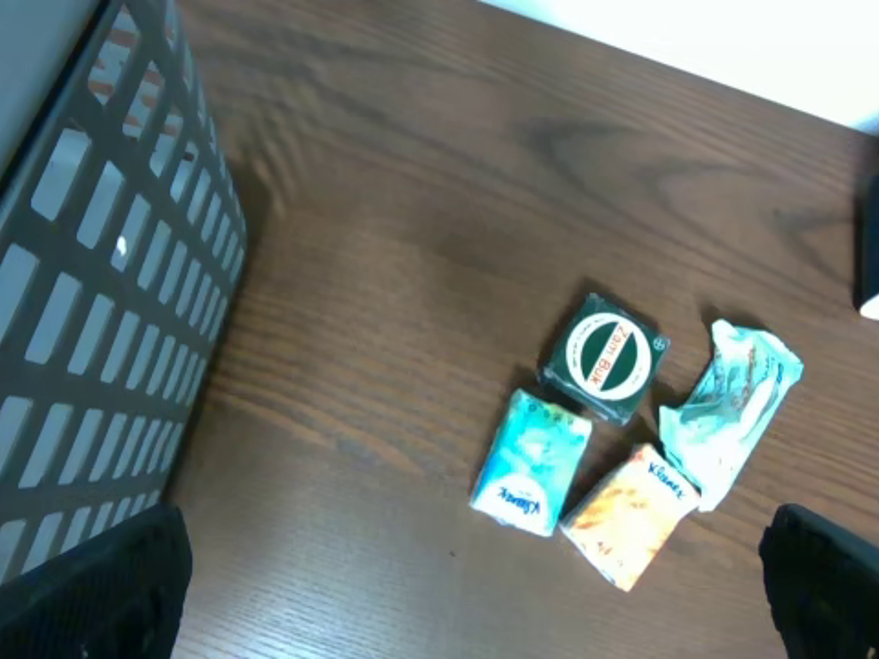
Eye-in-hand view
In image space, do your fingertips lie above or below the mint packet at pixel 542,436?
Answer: In the frame, the fingertips are below the mint packet at pixel 542,436.
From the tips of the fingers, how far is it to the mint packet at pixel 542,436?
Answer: The gap between the jaw tips and the mint packet at pixel 542,436 is about 10.5 inches.
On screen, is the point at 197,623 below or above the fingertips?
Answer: In the camera image, the point at 197,623 is below the fingertips.
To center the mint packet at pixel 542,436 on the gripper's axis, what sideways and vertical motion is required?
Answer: The alignment correction needed for the mint packet at pixel 542,436 in the gripper frame is 1.7 inches right and 5.6 inches down.
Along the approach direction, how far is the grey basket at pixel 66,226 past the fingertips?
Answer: To be level with the grey basket, the gripper must still advance 3.4 inches.
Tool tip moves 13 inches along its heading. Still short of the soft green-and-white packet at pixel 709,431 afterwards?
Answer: No
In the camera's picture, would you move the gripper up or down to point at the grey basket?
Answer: As shown by the wrist cam, the gripper reaches the grey basket in aim by moving up.
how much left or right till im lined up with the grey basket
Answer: The sideways correction needed to align the end effector with the grey basket is 4.4 inches left.
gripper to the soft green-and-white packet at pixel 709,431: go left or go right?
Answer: Relative to the end effector, the soft green-and-white packet at pixel 709,431 falls on the right.
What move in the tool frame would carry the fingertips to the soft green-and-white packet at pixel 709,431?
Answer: In the gripper's frame, the offset from the fingertips to the soft green-and-white packet at pixel 709,431 is 5.7 inches right, 5.6 inches down and 9.0 inches forward.
